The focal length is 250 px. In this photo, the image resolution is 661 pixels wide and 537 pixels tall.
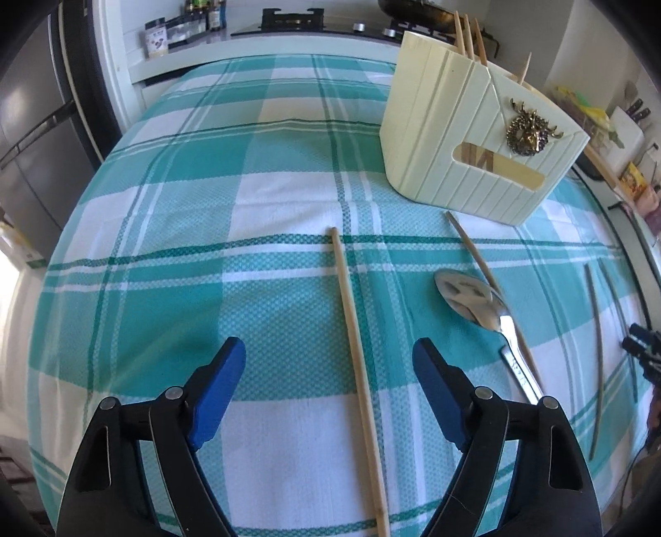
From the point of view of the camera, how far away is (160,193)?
6.92 inches

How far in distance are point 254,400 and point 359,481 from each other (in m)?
0.07

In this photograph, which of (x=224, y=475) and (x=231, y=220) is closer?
(x=224, y=475)

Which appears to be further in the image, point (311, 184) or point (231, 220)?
point (311, 184)

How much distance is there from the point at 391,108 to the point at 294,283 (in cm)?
18.3

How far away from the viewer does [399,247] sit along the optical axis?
0.556ft

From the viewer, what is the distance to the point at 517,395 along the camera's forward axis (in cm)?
12.2

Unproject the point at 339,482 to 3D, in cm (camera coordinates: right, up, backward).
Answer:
(0.6, -10.4, -9.6)

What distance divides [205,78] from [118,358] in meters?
0.49

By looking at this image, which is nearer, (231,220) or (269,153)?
(231,220)

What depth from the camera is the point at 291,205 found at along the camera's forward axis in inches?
7.01

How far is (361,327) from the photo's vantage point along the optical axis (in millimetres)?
139

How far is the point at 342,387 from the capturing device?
0.12m

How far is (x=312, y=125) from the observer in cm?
24.1

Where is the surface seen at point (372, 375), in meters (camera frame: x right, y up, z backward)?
(0.024, -0.054, -0.126)

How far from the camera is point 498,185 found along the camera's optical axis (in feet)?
0.53

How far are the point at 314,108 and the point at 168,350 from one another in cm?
29.7
